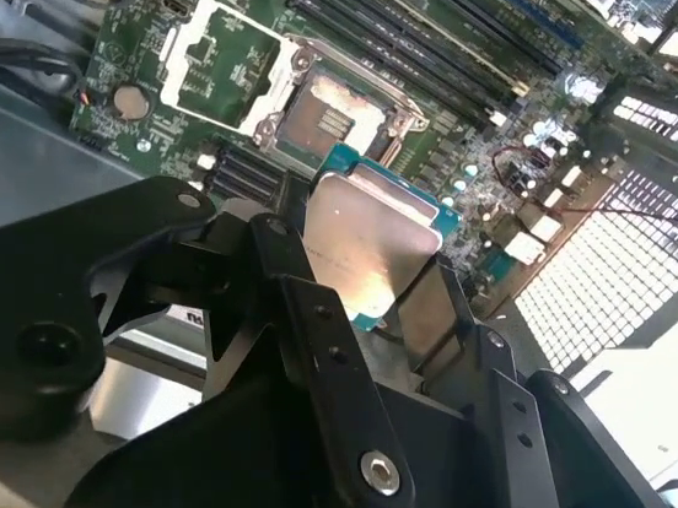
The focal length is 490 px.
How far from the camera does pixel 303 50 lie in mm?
281

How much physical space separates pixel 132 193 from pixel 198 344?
0.141 metres

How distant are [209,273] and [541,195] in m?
0.280

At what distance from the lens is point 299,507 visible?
0.062 m

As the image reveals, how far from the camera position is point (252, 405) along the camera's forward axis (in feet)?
0.243

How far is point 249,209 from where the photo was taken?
0.400 ft

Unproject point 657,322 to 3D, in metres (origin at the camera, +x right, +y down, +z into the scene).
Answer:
(0.148, 0.032, 0.221)

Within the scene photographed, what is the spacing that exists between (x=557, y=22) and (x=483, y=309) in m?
0.191

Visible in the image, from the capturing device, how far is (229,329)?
10.2cm

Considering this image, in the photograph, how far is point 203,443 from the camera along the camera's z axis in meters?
0.065

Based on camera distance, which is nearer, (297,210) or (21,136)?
(297,210)

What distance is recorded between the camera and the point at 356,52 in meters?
0.286

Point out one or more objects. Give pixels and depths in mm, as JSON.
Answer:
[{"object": "green motherboard", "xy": [447, 120], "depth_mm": 307}]

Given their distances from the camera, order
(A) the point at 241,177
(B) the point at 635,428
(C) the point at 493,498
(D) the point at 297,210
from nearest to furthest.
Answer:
(C) the point at 493,498 → (D) the point at 297,210 → (A) the point at 241,177 → (B) the point at 635,428

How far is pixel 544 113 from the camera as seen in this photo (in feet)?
1.005

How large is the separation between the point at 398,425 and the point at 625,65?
0.266 metres

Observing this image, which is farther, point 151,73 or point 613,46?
point 151,73

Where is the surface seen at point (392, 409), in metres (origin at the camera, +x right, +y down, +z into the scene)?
(0.009, 0.026, 0.083)
